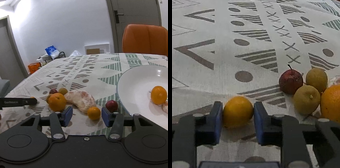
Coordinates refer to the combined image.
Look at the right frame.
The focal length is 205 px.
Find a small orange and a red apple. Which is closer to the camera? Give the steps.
Small orange: at (238, 111), depth ≈ 13.8 cm
Red apple: at (291, 80), depth ≈ 19.9 cm
Depths: 13.8 < 19.9
Answer: small orange
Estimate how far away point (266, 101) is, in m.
0.193
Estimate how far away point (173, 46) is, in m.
0.218
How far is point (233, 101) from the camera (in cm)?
14.3
